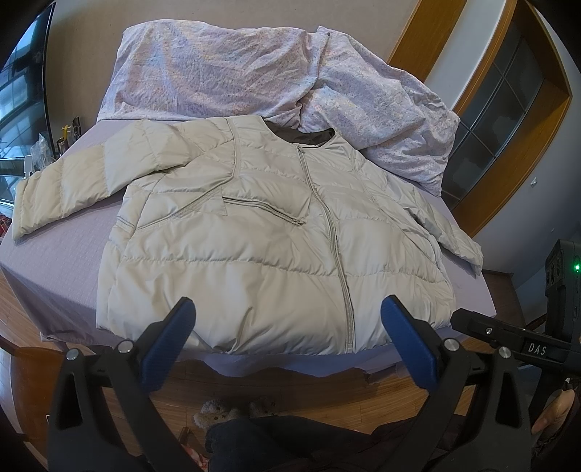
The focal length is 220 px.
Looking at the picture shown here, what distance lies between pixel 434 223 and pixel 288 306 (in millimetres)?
447

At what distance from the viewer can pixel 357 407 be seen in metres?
0.833

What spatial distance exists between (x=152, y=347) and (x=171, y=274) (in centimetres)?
13.9

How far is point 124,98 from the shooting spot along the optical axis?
39.6 centimetres

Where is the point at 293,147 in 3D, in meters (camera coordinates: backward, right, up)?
(-0.502, 0.009, 0.215)

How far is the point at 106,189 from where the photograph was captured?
0.251 m

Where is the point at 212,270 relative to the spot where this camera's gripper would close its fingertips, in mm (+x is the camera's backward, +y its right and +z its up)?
(-77, -74, 3)

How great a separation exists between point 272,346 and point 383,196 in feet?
1.333

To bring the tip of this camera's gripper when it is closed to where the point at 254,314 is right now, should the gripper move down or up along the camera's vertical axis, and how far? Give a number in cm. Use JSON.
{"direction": "down", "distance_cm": 3.3}

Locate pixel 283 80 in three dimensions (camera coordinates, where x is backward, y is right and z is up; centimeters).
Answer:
(-49.0, -1.6, 41.9)

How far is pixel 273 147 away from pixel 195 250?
1.106 feet

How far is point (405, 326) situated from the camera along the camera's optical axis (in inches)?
3.28

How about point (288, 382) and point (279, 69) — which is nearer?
point (279, 69)

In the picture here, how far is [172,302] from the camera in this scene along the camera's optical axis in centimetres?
17.1

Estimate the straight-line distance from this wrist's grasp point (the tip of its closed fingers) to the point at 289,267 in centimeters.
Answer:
12.2

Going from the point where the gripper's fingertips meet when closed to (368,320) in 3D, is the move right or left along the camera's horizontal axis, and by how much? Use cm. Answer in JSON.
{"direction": "right", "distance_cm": 9.6}

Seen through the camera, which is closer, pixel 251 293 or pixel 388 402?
pixel 251 293

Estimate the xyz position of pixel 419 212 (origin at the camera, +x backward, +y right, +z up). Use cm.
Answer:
(-46.5, 31.0, 6.1)

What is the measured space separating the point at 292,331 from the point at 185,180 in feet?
0.801

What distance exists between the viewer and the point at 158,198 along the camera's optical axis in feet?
0.809

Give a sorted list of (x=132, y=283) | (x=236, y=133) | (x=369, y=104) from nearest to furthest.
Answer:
(x=132, y=283), (x=236, y=133), (x=369, y=104)

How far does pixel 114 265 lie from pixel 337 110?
0.608 metres

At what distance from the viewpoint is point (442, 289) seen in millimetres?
355

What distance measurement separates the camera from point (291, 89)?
0.508 m

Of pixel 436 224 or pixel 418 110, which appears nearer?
pixel 436 224

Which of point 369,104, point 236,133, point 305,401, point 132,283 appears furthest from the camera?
point 305,401

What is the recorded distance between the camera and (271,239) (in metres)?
0.255
